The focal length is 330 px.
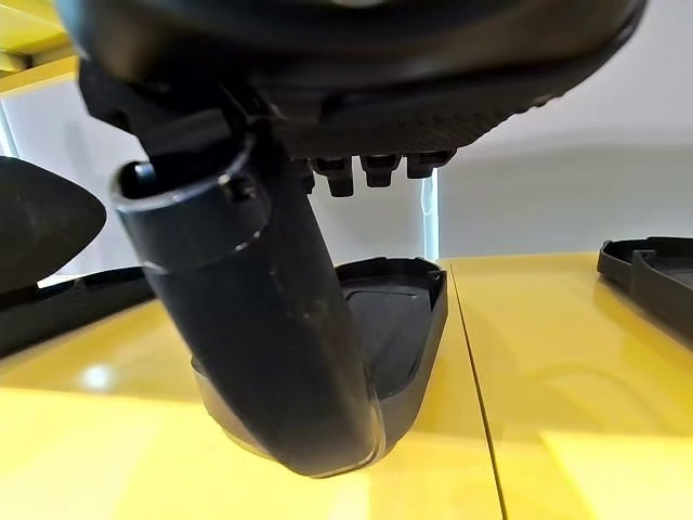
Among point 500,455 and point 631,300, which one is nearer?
point 500,455

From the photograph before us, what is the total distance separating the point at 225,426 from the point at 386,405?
87 millimetres

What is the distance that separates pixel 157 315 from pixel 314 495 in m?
0.33

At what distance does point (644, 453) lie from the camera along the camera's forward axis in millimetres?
143

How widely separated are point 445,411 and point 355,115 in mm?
175

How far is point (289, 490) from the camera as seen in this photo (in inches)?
5.82

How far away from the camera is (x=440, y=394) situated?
199mm

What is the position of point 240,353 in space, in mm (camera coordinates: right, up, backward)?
(-21, -17, -67)

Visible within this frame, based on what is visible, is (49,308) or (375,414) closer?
(375,414)

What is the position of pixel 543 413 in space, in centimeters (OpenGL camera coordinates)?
(10.6, -7.8, -17.5)

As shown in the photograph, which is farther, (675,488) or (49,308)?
(49,308)

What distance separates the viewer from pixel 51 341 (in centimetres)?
35.3

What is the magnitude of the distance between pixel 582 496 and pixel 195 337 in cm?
16.1

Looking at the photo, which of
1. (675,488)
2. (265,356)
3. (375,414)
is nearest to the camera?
(265,356)

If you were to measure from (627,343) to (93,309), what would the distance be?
1.788 ft

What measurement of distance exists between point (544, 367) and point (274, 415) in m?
0.20

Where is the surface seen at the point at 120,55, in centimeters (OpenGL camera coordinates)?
(-3.3, 3.1, -4.8)

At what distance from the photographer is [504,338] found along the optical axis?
0.25m

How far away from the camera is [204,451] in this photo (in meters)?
0.18

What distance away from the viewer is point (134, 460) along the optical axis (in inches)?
6.86

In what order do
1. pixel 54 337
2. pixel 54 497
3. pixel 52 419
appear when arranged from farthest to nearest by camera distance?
1. pixel 54 337
2. pixel 52 419
3. pixel 54 497

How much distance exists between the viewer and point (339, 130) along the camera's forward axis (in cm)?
6.6

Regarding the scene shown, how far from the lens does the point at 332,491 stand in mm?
145
